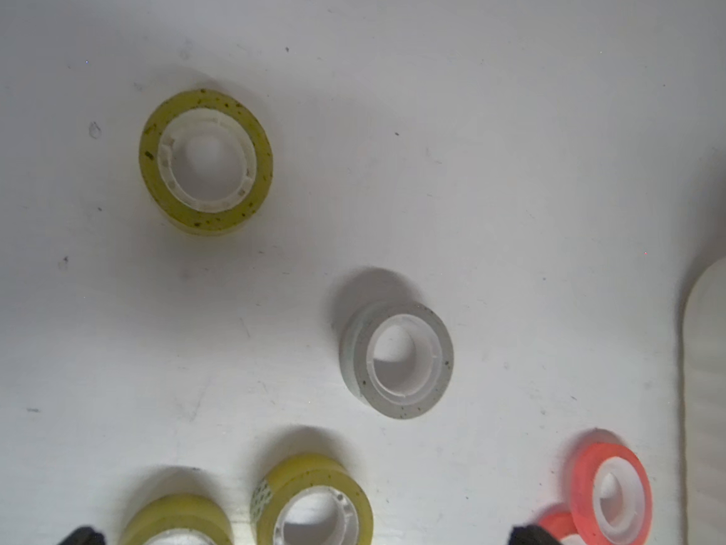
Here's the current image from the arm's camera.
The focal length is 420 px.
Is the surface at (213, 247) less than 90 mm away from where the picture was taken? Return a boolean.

false

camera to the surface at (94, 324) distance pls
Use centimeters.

It's roughly 14.7 cm from the lens.

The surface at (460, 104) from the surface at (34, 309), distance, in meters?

About 0.200 m.

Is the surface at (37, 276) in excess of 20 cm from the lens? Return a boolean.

false

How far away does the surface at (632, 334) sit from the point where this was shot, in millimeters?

Estimated at 249 mm.

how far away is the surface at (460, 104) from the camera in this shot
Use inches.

8.4 in.

